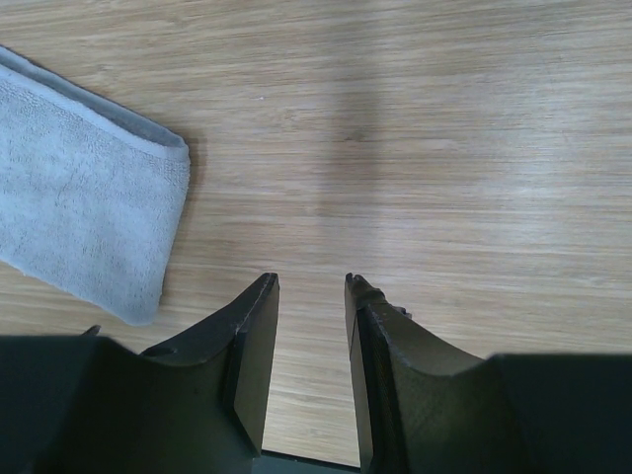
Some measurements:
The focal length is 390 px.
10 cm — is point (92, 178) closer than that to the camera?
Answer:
no
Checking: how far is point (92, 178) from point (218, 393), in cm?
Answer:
20.7 cm
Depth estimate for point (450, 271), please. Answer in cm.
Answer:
20.5 cm
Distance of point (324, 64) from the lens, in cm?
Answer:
17.9 cm
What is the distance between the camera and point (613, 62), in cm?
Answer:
15.2 cm
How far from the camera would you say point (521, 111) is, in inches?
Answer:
6.6 in
